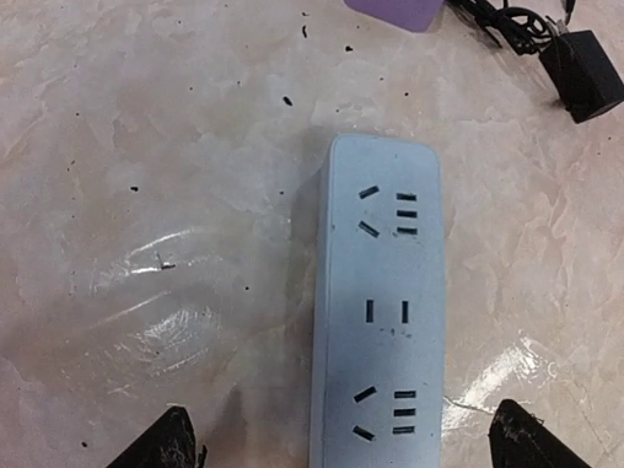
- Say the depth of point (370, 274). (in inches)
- 5.8 in
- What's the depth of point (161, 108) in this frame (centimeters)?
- 17.6 cm
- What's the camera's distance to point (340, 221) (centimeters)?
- 14.9 cm
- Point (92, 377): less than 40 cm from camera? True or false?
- true
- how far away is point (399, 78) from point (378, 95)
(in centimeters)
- 1.6 cm
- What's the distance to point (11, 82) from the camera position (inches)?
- 6.5 in
